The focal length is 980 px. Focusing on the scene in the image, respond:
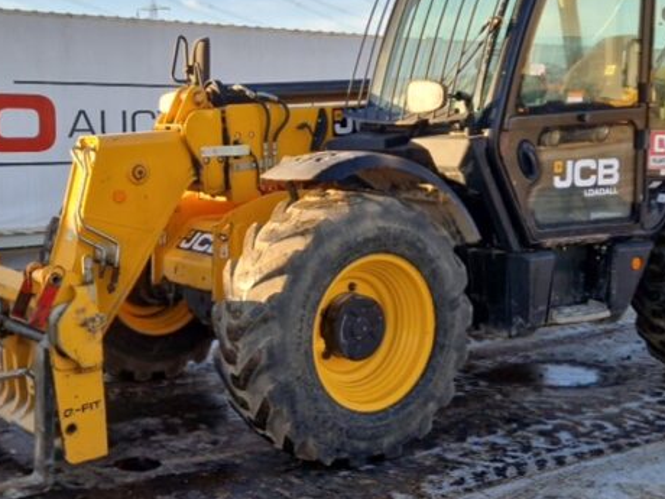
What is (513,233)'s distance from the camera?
5044 millimetres

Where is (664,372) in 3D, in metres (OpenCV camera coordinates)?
(2.03, 0.75, 6.24)

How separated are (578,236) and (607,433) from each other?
1012 millimetres

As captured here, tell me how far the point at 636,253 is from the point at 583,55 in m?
1.12

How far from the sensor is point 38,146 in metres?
11.8

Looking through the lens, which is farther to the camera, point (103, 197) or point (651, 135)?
point (651, 135)

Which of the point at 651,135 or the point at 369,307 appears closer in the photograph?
the point at 369,307

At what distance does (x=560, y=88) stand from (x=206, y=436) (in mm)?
2516

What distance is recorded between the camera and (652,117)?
549 centimetres

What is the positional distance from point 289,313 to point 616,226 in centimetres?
227

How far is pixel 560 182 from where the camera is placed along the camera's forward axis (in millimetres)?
5196

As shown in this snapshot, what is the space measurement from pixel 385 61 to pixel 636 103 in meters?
1.37

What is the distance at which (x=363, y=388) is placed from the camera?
177 inches

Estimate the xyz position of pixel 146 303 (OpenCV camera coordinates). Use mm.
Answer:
(-1042, 301, 5473)

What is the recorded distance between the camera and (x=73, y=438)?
3976 mm

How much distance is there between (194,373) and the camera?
596 cm

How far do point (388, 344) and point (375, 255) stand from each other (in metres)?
0.50

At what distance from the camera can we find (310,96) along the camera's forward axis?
590cm

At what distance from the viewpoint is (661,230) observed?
575 cm

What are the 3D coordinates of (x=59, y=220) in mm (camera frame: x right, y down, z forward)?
(-1369, -144, 4859)
